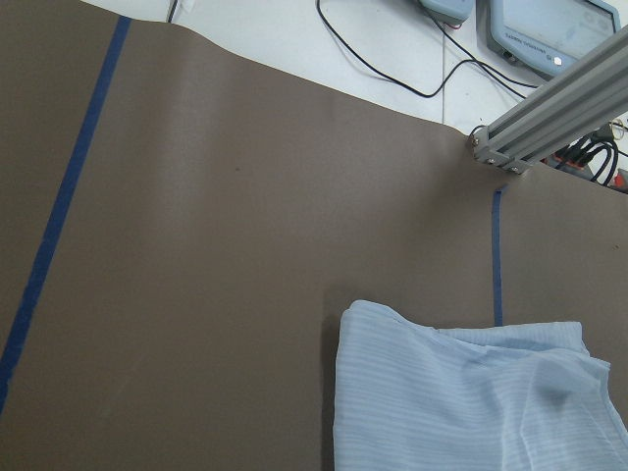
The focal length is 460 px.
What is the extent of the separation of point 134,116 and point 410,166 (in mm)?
263

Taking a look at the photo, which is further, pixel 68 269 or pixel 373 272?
pixel 373 272

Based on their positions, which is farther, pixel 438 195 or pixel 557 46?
pixel 557 46

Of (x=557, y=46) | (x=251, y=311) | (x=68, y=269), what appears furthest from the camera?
(x=557, y=46)

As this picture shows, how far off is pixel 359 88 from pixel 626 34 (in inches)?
12.71

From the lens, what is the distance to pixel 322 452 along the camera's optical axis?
34.9cm

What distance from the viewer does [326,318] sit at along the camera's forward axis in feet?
1.258

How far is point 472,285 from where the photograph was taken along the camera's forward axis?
45.0 cm

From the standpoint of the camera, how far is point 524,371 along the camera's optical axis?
1.376ft

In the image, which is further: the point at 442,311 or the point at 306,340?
the point at 442,311

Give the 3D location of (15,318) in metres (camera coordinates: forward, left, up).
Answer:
(0.302, 0.199, -0.053)

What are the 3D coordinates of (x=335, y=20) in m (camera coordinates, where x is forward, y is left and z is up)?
(0.635, -0.029, 0.304)

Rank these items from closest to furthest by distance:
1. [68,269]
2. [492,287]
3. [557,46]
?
[68,269] < [492,287] < [557,46]

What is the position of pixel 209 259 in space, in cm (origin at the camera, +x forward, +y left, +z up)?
(36.1, 8.3, -1.7)

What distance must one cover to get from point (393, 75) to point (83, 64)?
41.6cm

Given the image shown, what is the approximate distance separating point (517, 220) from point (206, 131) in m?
0.339

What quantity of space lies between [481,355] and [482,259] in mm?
98

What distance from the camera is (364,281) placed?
1.336 feet

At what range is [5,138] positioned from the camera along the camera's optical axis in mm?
332

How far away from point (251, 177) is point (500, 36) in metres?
0.543

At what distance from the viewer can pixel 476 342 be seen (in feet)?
1.391

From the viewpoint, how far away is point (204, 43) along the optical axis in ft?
1.371

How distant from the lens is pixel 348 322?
0.366m
